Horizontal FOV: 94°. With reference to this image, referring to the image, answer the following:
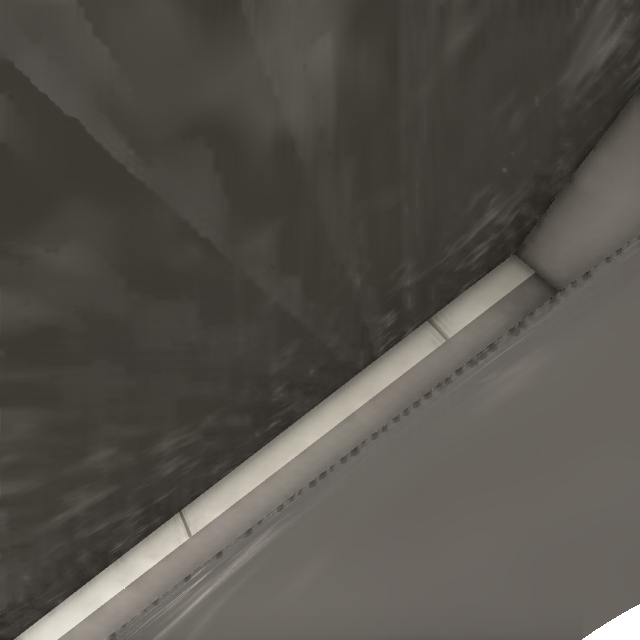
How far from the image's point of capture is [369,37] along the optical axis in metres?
0.092

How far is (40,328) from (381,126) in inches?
5.82

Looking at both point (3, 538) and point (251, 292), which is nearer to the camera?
point (251, 292)

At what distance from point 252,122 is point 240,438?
0.393 meters

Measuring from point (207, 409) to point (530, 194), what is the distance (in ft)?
1.290

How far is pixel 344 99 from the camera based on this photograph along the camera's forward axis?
103mm

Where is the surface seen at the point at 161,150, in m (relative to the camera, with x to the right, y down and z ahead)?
(-0.044, -0.047, 0.082)

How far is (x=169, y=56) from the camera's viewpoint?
68 millimetres

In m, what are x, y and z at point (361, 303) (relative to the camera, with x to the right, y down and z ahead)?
(0.038, -0.015, 0.274)

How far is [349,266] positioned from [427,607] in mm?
192

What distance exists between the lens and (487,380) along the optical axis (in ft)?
0.341

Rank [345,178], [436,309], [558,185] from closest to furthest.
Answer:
[345,178] → [558,185] → [436,309]

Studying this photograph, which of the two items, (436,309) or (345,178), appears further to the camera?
(436,309)

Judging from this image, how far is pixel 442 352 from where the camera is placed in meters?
0.539

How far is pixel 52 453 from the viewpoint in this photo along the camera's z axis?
0.165m

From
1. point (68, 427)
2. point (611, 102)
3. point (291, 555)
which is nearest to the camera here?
point (291, 555)

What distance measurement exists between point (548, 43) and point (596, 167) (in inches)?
11.20

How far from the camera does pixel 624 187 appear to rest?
329mm

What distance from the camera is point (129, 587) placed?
0.559 meters

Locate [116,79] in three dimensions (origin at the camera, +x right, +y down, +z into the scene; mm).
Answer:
(-45, -53, 66)

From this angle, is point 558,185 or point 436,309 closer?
point 558,185

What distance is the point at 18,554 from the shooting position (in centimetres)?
25.2

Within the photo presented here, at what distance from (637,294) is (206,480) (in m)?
0.568
